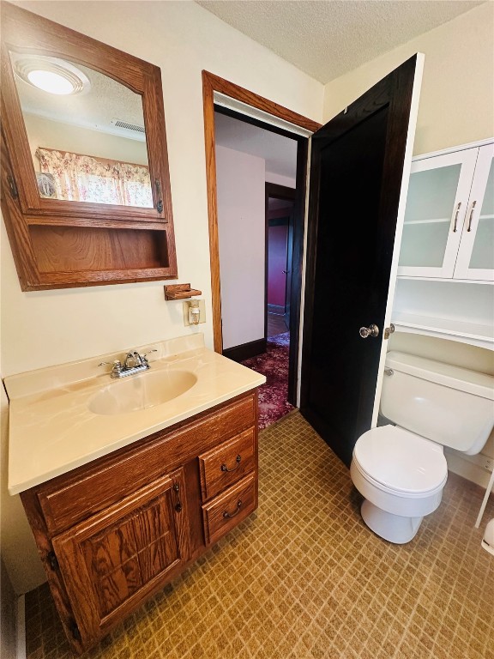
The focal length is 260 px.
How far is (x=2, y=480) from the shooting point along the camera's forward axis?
0.92 metres

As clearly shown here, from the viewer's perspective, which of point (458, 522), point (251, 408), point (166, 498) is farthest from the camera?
point (458, 522)

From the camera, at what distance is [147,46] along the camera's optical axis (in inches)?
41.5

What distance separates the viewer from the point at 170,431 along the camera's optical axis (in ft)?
2.90

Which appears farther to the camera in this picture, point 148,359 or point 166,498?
point 148,359

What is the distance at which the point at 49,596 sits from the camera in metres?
1.08

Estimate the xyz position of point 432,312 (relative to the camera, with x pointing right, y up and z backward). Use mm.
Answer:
(1036, 93, -1475)

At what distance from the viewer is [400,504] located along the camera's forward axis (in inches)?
43.8

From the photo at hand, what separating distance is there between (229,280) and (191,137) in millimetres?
1765

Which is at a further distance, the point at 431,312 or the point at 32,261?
the point at 431,312

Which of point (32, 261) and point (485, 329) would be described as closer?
point (32, 261)

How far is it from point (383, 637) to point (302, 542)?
0.40 metres

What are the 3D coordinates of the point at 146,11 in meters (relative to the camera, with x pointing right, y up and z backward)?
(-0.39, 1.23, -1.03)

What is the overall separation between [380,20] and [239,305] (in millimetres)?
2330

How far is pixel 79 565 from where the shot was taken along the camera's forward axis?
0.76 meters

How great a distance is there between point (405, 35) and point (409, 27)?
0.19 ft

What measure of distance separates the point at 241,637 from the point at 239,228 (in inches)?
116

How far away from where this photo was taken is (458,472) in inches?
62.7

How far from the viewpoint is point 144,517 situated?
0.87 metres

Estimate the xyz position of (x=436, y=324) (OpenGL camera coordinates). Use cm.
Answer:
(99, 2, -137)

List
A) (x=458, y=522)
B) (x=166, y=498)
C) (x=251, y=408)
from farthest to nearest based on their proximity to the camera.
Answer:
(x=458, y=522)
(x=251, y=408)
(x=166, y=498)

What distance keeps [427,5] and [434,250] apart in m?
1.05

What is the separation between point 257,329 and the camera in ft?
11.2
